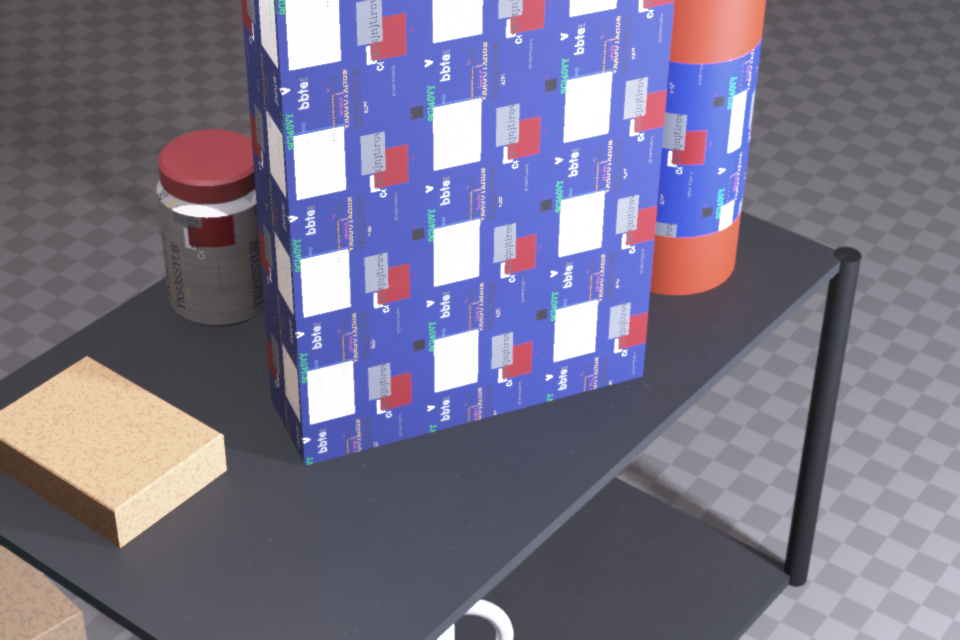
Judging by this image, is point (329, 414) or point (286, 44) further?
point (329, 414)

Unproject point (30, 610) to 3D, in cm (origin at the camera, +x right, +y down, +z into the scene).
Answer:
(-28.1, 18.1, 113.6)

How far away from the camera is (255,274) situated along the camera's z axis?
1.00 metres

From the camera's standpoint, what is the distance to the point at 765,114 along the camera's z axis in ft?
5.68

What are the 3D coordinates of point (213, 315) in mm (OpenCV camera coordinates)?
(-147, -2, 1001)

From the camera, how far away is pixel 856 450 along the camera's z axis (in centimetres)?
134.5

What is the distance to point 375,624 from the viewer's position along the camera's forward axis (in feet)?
2.74

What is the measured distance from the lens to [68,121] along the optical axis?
1.71 metres

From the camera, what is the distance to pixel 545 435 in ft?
3.09

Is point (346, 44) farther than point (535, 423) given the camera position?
No

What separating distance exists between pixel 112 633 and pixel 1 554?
0.291 ft

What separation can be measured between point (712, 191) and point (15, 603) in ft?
1.66

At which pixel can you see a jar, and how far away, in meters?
[210, 227], 0.966 meters

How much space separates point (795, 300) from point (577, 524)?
297mm

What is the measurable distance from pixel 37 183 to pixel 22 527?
78.8cm

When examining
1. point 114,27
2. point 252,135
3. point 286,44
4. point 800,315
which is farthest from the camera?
point 114,27

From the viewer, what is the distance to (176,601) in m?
0.84

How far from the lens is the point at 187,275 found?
98.9 centimetres
